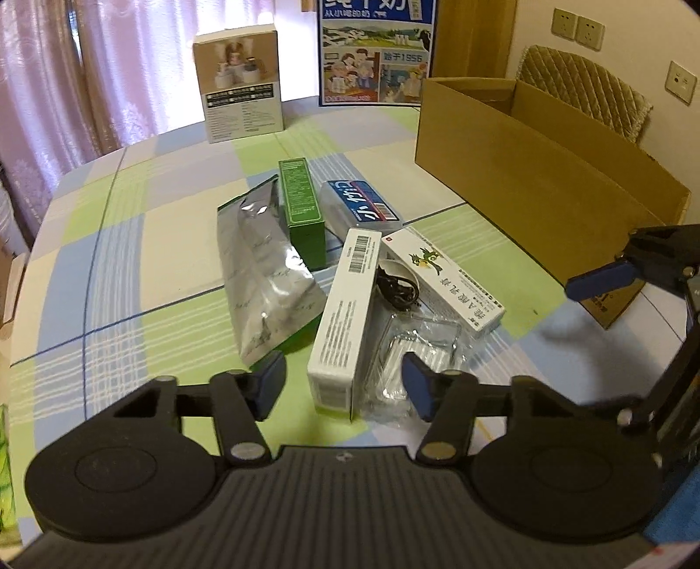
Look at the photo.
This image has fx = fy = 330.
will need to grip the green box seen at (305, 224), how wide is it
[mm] 33 millimetres
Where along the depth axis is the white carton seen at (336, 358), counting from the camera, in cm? 16.9 centimetres
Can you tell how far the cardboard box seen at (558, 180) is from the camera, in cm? 25.0 centimetres
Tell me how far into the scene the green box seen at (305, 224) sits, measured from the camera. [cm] 26.7 centimetres
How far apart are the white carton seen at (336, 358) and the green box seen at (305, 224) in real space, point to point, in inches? 5.3 inches
